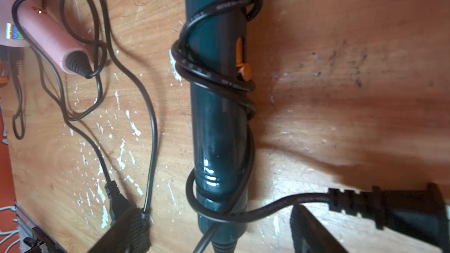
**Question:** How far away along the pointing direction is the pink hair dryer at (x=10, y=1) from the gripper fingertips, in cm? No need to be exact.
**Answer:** 25

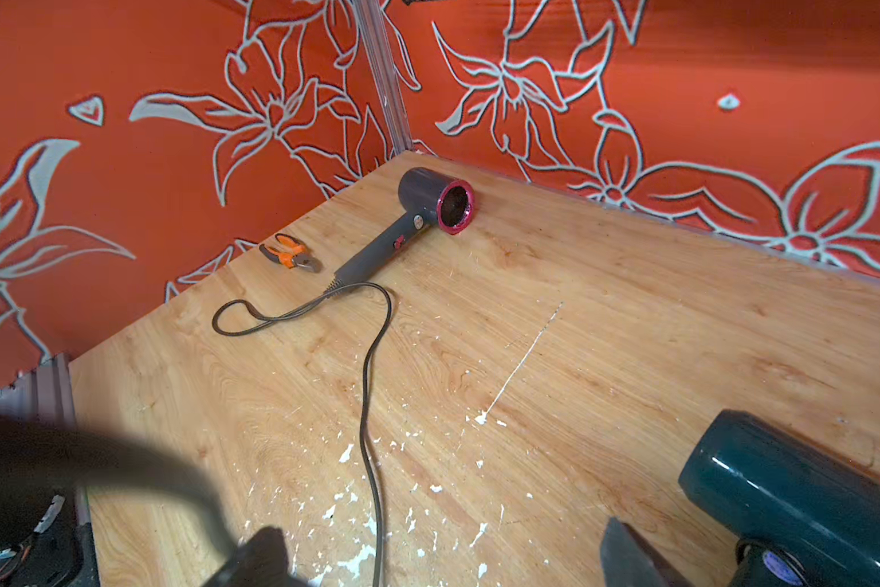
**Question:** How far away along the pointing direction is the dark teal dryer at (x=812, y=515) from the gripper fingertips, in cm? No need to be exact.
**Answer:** 9

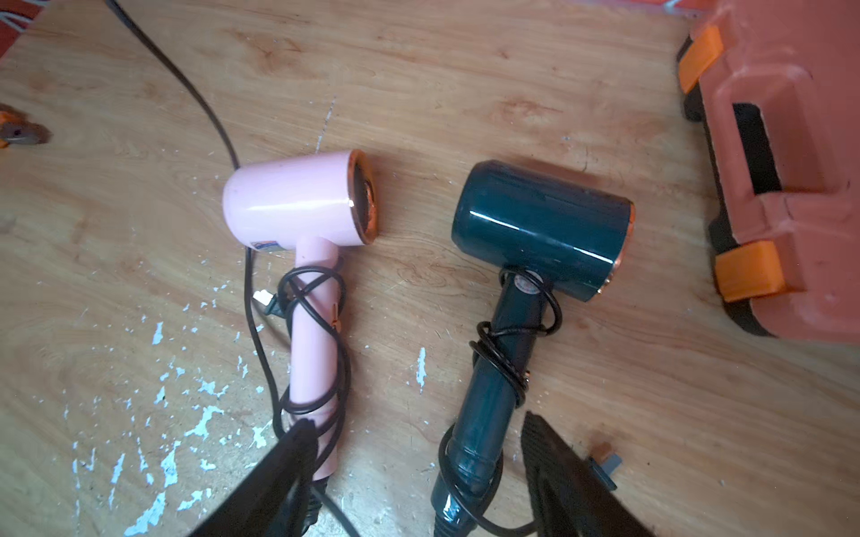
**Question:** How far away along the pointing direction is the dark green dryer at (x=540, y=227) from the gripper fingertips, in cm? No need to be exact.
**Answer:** 11

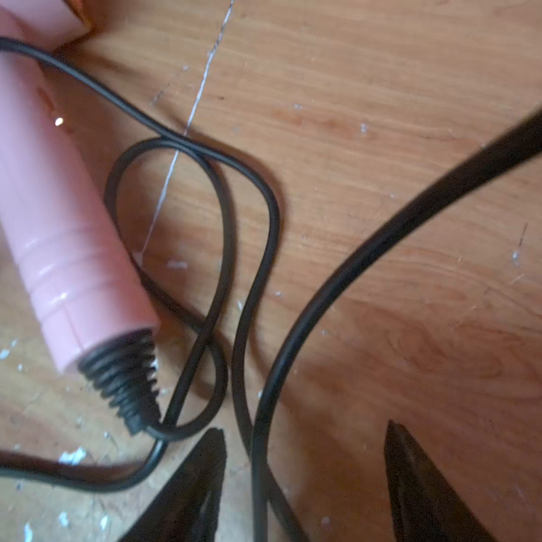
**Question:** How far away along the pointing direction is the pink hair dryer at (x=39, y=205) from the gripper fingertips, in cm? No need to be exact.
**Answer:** 5

